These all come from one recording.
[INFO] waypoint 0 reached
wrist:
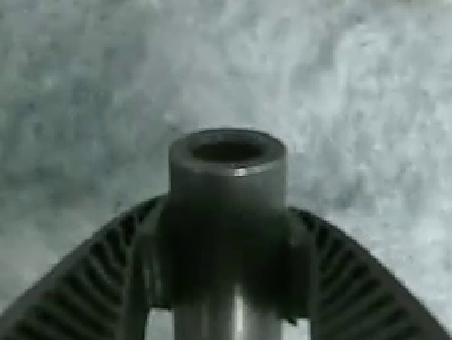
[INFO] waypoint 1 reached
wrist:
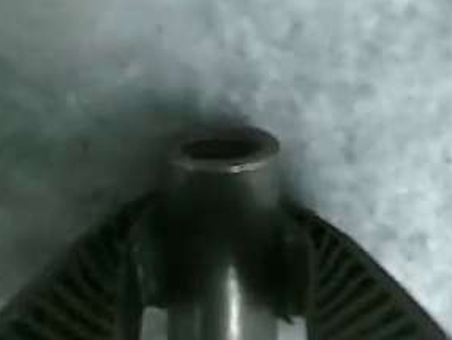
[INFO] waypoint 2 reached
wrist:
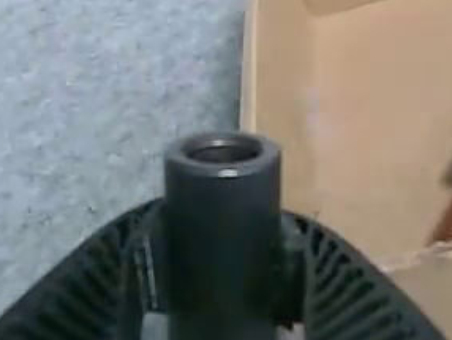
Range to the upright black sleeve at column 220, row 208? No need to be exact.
4 in

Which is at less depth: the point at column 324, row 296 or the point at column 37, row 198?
the point at column 324, row 296

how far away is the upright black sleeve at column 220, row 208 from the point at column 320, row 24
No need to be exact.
7 in

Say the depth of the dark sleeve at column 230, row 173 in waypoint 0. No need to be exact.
4 in

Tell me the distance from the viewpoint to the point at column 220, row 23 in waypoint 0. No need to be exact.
7 in

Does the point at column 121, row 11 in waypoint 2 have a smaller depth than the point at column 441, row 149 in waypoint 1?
no

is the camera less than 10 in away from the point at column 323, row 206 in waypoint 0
yes

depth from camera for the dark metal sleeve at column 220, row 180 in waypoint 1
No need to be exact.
4 in

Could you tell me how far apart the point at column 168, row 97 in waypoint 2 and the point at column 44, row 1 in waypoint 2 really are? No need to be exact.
6 in

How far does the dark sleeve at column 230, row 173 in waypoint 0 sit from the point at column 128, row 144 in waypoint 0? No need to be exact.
3 in

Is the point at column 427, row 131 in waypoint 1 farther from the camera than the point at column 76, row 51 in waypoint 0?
no

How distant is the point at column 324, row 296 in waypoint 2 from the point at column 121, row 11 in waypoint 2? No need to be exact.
11 in

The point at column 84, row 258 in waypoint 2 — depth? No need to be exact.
4 in

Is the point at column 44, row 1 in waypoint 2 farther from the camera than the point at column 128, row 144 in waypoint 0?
yes

